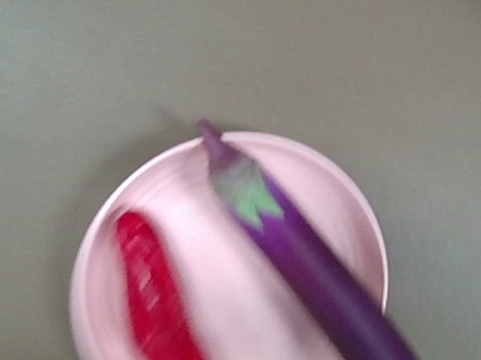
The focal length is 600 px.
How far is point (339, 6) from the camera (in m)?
0.406
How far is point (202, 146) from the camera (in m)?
0.372
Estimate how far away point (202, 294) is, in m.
0.395
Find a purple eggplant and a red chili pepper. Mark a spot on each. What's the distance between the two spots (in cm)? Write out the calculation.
Purple eggplant: at (382, 359), depth ≈ 37.5 cm
Red chili pepper: at (163, 336), depth ≈ 36.6 cm
Difference in the image plane ≈ 13.7 cm
Depth difference = 37.5 − 36.6 = 0.9 cm
Straight-line distance = √(difference in the image plane² + depth difference²) = √(13.7² + 0.9²) = 13.7 cm
